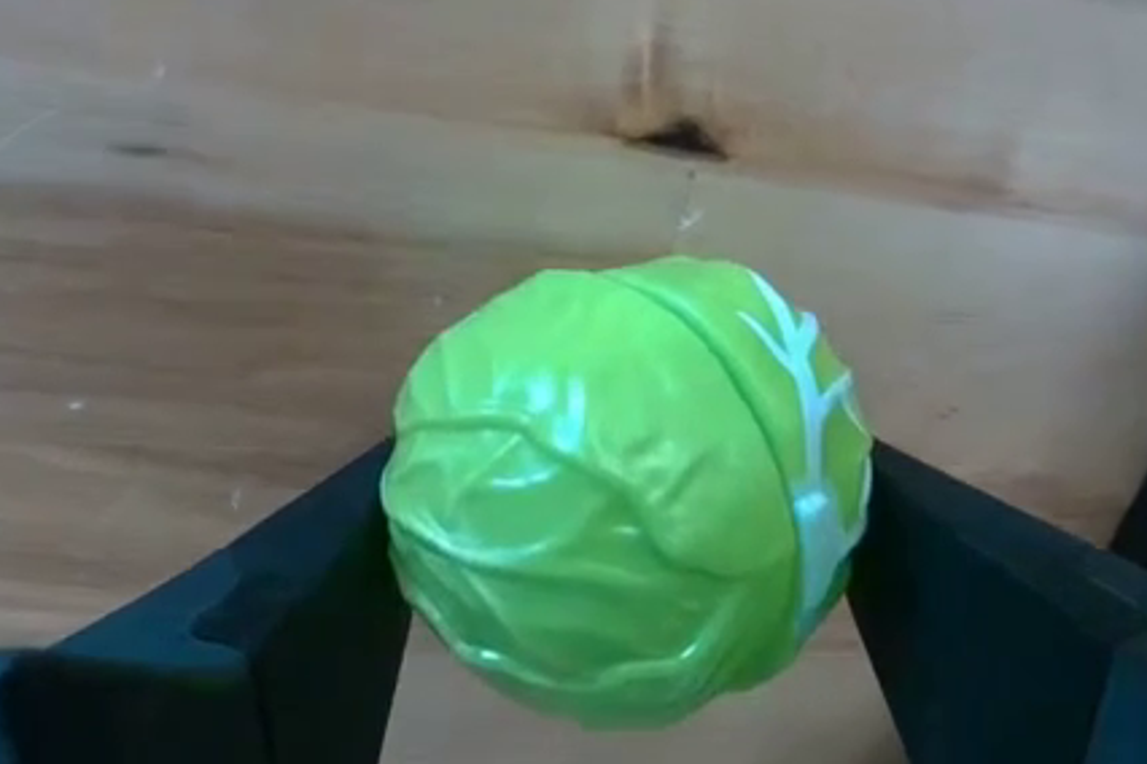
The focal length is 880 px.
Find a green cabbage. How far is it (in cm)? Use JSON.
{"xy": [615, 493], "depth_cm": 7.6}
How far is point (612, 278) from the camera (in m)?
0.088
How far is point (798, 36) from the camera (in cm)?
10.2
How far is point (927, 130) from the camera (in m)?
0.110
